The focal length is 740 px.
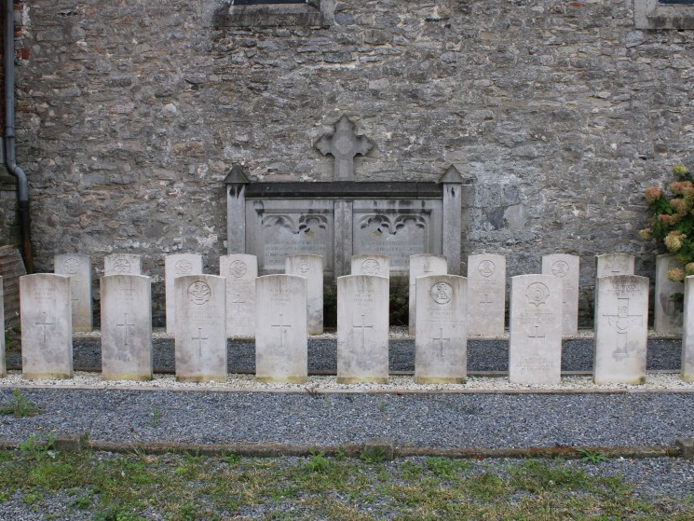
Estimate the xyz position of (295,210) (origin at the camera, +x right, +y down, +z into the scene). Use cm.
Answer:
(-63, -62, 919)

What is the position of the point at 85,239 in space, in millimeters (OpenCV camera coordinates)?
(-3369, -275, 9571)

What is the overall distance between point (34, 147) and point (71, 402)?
201 inches

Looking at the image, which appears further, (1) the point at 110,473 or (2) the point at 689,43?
(2) the point at 689,43

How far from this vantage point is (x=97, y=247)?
958 centimetres

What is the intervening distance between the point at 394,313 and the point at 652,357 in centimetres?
293

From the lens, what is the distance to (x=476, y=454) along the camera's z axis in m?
4.35

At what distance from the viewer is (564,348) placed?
24.7 ft

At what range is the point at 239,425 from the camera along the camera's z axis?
4886mm

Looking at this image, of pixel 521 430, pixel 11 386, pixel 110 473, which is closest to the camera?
pixel 110 473

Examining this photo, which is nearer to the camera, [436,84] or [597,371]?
[597,371]

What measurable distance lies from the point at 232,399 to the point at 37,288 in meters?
1.95

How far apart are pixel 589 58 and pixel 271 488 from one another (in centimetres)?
730

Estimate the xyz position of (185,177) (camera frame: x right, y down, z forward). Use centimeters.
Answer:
(-204, -105, 942)

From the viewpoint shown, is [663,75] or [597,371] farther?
[663,75]

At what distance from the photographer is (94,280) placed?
958cm

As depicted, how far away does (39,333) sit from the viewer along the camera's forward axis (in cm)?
614

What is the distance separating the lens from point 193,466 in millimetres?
4154

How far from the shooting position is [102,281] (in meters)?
6.13

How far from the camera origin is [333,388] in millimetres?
5863

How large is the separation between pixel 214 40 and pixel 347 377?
5.17m

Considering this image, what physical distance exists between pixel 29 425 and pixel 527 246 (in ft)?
21.0

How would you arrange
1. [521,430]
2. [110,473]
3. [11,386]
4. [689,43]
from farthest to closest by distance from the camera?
[689,43] → [11,386] → [521,430] → [110,473]
